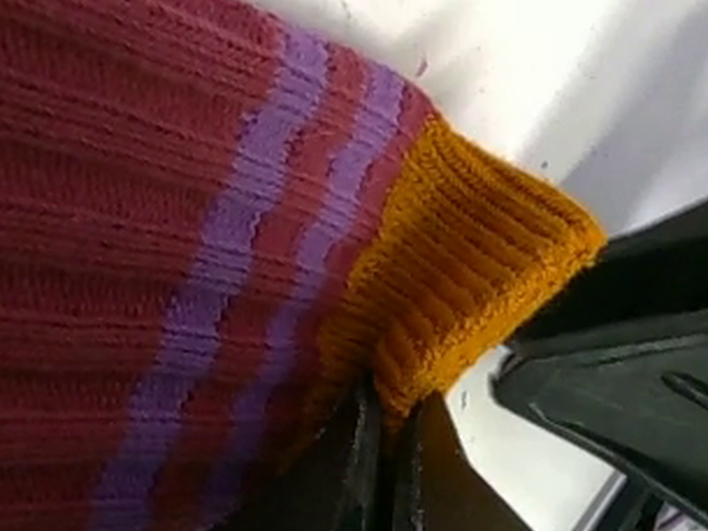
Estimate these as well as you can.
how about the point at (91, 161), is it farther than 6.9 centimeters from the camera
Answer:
yes
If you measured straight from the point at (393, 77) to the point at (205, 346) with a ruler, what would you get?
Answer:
roughly 4.7 centimeters
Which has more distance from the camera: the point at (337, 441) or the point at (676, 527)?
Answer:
the point at (676, 527)
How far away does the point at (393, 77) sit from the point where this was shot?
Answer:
roughly 13.3 centimeters
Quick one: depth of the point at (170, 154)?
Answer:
roughly 10.5 centimeters
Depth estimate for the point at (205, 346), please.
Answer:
roughly 12.0 centimeters
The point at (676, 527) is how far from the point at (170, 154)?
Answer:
roughly 55.7 centimeters
